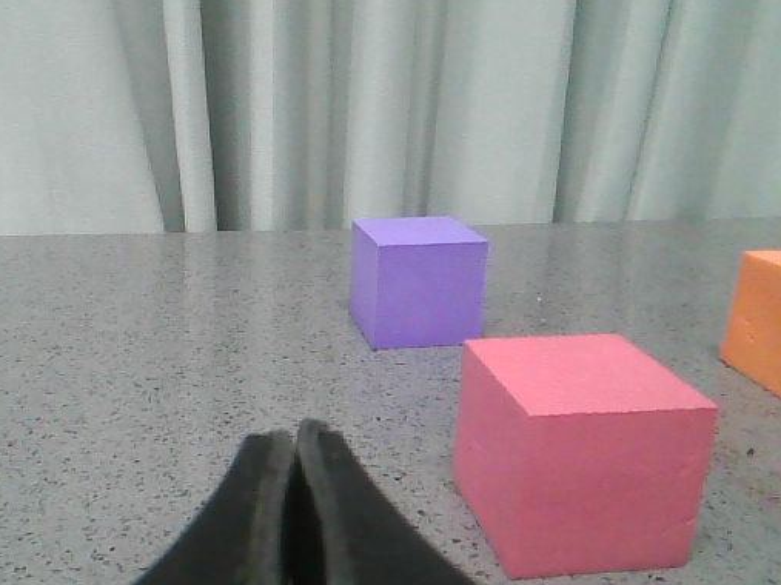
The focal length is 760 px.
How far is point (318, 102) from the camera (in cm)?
64.9
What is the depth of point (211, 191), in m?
0.642
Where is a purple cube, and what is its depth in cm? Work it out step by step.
Pixel: (418, 265)
Edges: (351, 282), (484, 282)
Size in the image = 484 − 351 = 133 px
True size ≈ 7.7 cm
Distance = focal length × true size / size in the image = 760 × 7.7 / 133 = 44.0 cm
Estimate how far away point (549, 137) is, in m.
0.666
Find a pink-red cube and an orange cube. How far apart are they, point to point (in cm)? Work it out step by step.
Pink-red cube: at (583, 445), depth ≈ 23.3 cm
Orange cube: at (754, 337), depth ≈ 38.3 cm
Offset in the image plane ≈ 14.5 cm
Depth offset = 38.3 − 23.3 = 15.0 cm
Distance = √(offset in the image plane² + depth offset²) = √(14.5² + 15.0²) = 20.9 cm
